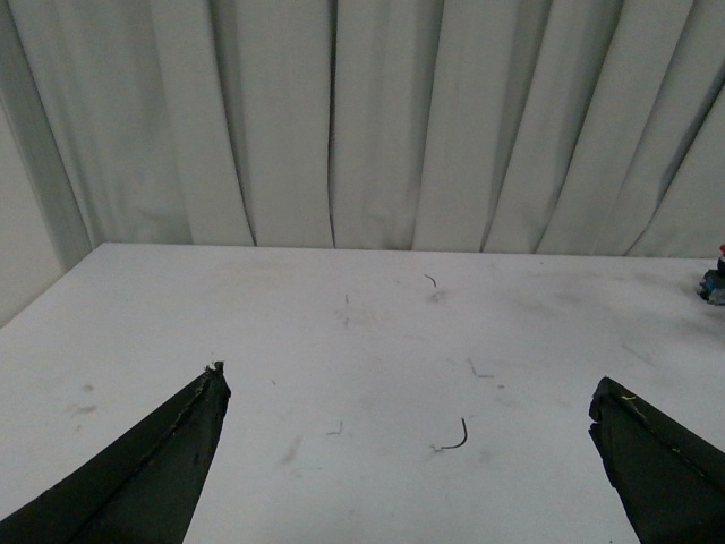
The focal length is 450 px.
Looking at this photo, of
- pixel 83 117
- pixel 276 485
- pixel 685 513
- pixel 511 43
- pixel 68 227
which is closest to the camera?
pixel 685 513

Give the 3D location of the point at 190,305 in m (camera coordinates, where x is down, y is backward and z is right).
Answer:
(0.034, -0.573, -0.219)

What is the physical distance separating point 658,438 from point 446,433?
0.348 m

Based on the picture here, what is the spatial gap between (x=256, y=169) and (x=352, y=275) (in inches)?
7.80

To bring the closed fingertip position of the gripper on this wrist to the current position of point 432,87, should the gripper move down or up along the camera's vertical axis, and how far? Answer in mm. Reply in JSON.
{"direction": "up", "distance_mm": 255}

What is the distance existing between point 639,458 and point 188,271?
0.635 meters

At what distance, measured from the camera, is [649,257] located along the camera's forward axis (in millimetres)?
704

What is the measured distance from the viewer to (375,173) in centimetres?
62.4

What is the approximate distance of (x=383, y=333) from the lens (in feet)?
1.742

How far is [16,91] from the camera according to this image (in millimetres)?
537

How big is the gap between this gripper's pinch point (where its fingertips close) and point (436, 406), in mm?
356

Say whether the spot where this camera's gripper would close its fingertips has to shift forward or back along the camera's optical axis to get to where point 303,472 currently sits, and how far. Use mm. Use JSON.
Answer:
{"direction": "forward", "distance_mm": 269}

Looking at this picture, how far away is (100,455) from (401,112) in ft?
1.822

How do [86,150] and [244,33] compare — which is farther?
[86,150]

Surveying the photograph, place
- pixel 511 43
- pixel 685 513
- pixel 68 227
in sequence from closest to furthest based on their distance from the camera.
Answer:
pixel 685 513 → pixel 511 43 → pixel 68 227

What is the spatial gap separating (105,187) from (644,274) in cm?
79.3

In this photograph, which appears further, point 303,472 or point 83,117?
point 83,117

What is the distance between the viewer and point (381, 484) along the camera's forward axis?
363 millimetres

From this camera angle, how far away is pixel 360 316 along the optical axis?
558 millimetres

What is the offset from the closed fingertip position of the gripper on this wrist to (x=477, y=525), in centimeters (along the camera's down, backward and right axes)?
(16.4, -23.4, 7.7)

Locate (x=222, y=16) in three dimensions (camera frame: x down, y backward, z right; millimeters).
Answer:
(-302, -516, -162)

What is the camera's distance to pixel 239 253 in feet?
2.264

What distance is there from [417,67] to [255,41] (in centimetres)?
19.2

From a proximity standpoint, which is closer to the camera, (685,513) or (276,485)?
(685,513)

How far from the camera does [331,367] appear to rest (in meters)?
0.479

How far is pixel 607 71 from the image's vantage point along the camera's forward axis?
1.718 feet

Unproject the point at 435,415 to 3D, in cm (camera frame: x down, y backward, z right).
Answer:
(12.9, -42.7, 6.8)
